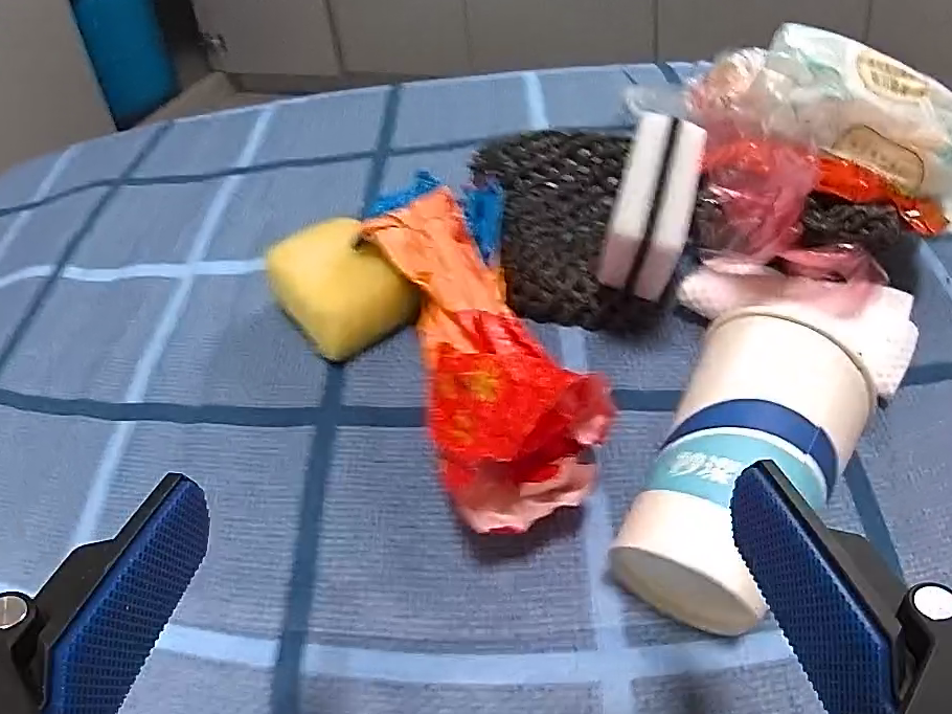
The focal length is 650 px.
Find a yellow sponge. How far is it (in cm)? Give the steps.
Location: (340, 291)
Edge pixels: (295, 322), (378, 252)
Span in the image = sqrt((378 - 295)**2 + (322 - 252)**2) = 109 px
Actual span ~ 4.9 cm
Distance = focal length * actual span / span in the image = 650 * 4.9 / 109 = 29.2 cm
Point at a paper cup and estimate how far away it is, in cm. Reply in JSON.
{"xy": [775, 391], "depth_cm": 17.4}
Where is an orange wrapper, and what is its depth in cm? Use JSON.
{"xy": [514, 424], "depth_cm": 18.4}
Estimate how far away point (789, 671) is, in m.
0.158
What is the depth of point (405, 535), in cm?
21.7
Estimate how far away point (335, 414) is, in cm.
26.3
